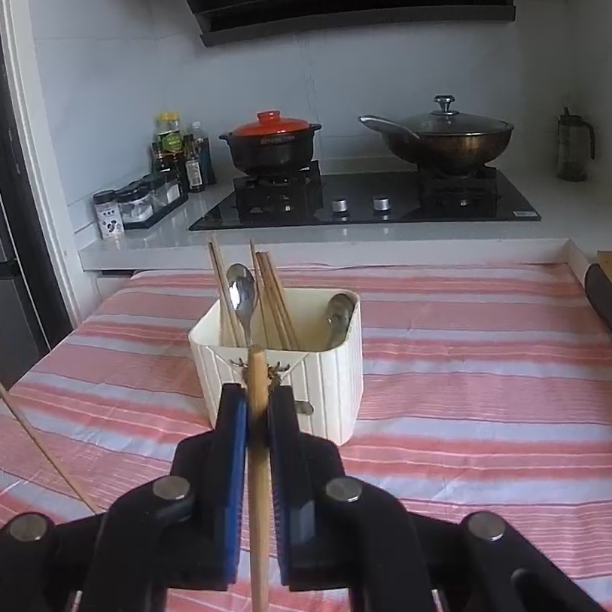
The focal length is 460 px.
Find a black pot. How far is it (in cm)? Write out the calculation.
Position in the image: (255, 152)
Opposite edges: (231, 156), (314, 146)
Size in the image = sqrt((314 - 231)^2 + (156 - 146)^2) = 84 px
Real size: about 20.1 cm
Distance = focal length * real size / size in the image = 460 * 20.1 / 84 = 110.1 cm
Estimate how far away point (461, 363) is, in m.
0.528
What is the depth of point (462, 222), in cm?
82.8
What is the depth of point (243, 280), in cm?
53.3
